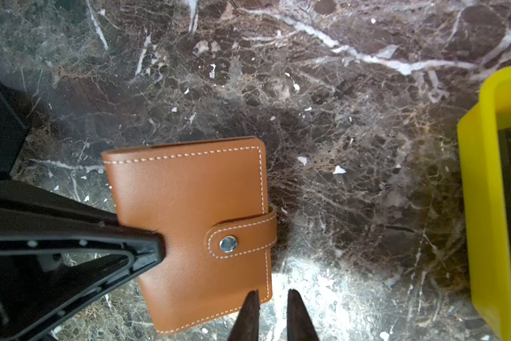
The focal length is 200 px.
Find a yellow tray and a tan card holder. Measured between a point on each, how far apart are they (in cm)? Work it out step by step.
Yellow tray: at (508, 110), depth ≈ 11.2 cm
Tan card holder: at (190, 190), depth ≈ 10.4 cm
Offset across the image ≈ 17.8 cm
Depth offset = 11.2 − 10.4 = 0.8 cm
Distance = √(offset across the image² + depth offset²) = √(17.8² + 0.8²) = 17.8 cm
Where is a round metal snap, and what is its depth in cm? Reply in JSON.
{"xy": [228, 244], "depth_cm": 11.3}
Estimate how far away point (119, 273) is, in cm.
10.2
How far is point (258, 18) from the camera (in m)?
0.171
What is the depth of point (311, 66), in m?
0.158
